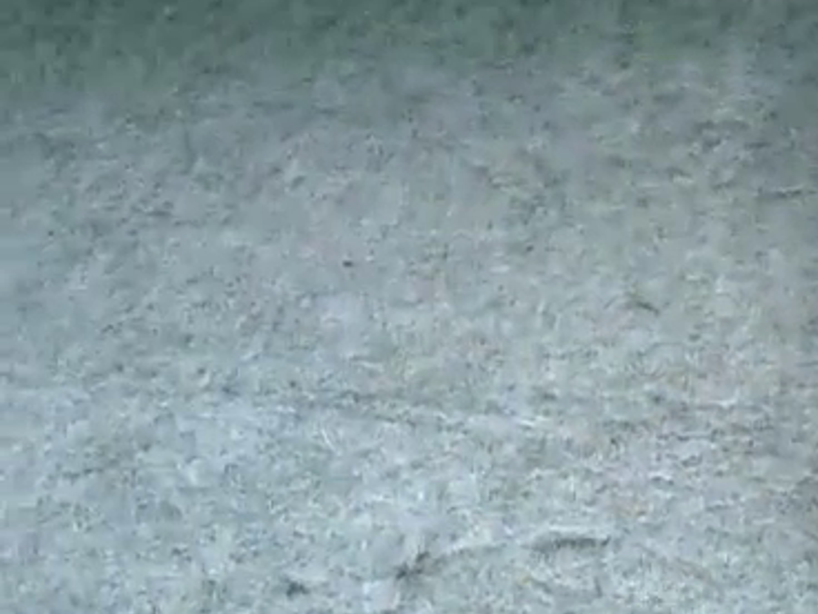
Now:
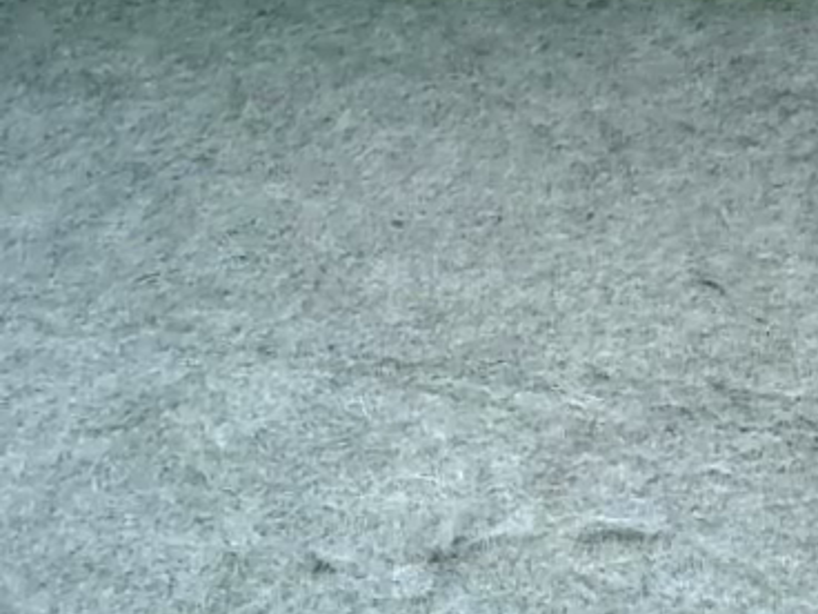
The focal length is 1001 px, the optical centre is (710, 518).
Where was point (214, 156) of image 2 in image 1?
[170, 210]
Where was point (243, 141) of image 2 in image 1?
[196, 194]
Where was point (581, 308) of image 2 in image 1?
[526, 334]
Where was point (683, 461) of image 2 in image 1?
[628, 471]
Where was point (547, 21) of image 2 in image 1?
[480, 67]
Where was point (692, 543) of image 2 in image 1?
[640, 546]
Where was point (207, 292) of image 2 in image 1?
[171, 338]
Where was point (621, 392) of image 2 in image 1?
[567, 411]
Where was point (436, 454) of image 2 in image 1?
[397, 478]
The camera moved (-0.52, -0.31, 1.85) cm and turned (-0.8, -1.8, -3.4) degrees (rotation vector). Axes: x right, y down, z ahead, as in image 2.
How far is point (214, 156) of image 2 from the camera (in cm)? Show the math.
Match in image 1: (170, 210)
Lens distortion: small
Without the rotation = (170, 210) rotated by (0.8, 1.8, 3.4) degrees = (227, 169)
Parallax in x = 227 - 214 = 13 px
Pixels from centre = 227 - 710 = -483 px
Depth = (focal length * move right - pixels from centre * move ahead) / parallax = (1001 * (-0.52) - (-483) * 1.85) / 13 = (-520.52 - (-893.55)) / 13 = 373.03 / 13 = 28.7 cm
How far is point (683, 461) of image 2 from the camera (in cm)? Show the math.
Match in image 1: (628, 471)
Lens distortion: small
Without the rotation = (628, 471) rotated by (0.8, 1.8, 3.4) degrees = (663, 453)
Parallax in x = 663 - 683 = -20 px
Pixels from centre = 663 - 710 = -47 px
Depth = (focal length * move right - pixels from centre * move ahead) / parallax = (1001 * (-0.52) - (-47) * 1.85) / (-20) = (-520.52 - (-86.95)) / (-20) = -433.57 / (-20) = 21.7 cm
